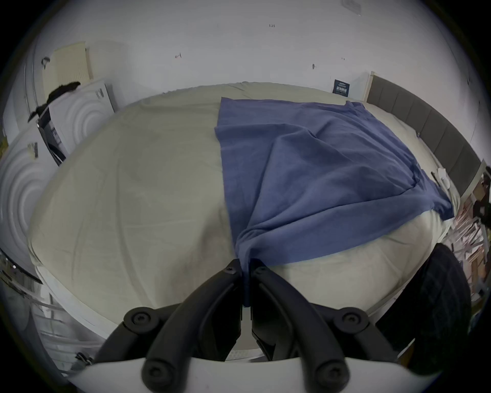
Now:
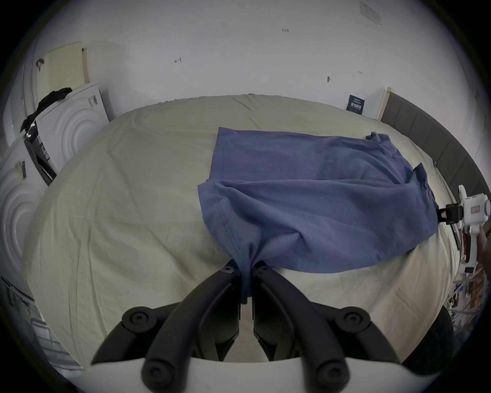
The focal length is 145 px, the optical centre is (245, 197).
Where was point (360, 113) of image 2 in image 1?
[346, 95]
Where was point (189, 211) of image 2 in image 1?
[206, 133]
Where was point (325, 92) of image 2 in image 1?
[311, 78]
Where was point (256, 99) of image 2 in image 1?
[249, 85]
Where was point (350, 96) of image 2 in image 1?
[336, 80]
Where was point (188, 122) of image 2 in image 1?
[195, 99]
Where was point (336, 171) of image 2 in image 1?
[309, 117]
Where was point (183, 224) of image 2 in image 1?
[202, 139]
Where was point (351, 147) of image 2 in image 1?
[325, 109]
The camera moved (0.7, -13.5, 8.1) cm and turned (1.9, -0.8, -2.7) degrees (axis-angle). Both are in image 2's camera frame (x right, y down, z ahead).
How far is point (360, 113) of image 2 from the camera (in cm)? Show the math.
Match in image 1: (346, 95)
Lens distortion: too large to triangulate
Depth ≈ 82.0 cm
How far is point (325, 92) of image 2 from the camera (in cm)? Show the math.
Match in image 1: (311, 78)
Lens distortion: too large to triangulate
Depth ≈ 74.7 cm
